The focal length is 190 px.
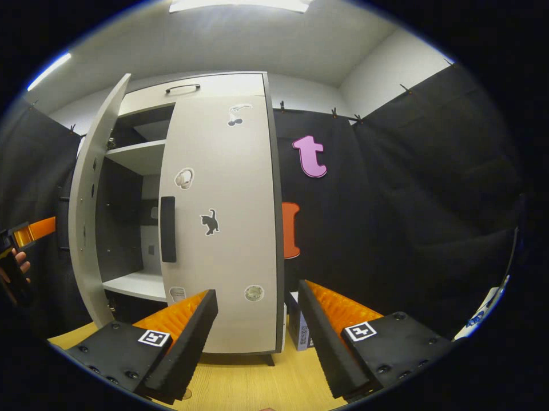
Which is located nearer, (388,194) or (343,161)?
(388,194)

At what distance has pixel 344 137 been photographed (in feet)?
3.472

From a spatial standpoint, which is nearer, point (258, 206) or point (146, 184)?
point (258, 206)

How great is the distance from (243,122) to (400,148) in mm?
908

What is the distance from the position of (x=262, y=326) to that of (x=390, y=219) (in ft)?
2.954

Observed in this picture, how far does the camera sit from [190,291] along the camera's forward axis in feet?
1.104

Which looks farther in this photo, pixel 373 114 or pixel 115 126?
pixel 373 114

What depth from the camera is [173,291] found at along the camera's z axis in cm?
32.9

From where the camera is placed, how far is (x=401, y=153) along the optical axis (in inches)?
32.27

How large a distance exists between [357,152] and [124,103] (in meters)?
1.240

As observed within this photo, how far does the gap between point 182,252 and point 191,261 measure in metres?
0.032

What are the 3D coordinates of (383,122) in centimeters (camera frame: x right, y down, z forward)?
(71.5, -59.4, 90.4)

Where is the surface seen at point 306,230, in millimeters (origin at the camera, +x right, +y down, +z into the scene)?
(166, 145, 913)

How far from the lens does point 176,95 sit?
0.414 metres

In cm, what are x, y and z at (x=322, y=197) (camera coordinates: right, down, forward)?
(25.7, -5.0, 95.5)

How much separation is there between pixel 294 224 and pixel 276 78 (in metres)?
1.861

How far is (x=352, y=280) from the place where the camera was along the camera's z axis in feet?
2.995

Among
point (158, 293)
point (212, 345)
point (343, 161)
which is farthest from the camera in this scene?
point (343, 161)

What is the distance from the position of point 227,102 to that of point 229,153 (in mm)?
197

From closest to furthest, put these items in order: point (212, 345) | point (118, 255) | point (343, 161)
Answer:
point (212, 345) < point (118, 255) < point (343, 161)

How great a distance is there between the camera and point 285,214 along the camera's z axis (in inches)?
35.26

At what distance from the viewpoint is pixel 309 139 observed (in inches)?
39.50

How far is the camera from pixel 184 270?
34.2 centimetres
